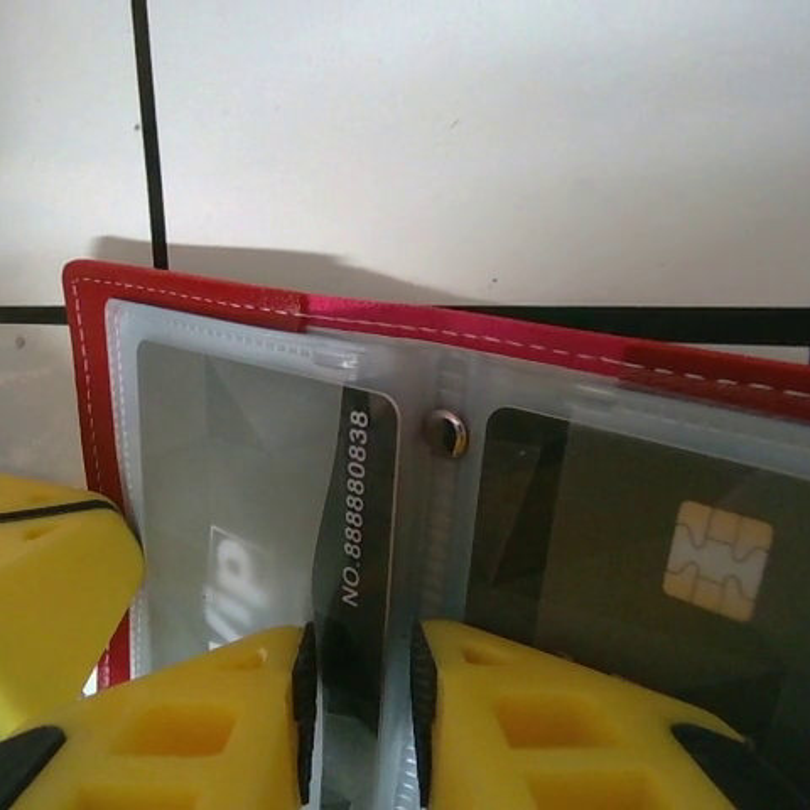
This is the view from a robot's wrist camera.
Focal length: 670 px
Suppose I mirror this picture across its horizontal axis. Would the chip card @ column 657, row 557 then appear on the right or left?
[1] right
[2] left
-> [1] right
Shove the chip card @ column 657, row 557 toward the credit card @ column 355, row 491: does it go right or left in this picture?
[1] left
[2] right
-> [1] left
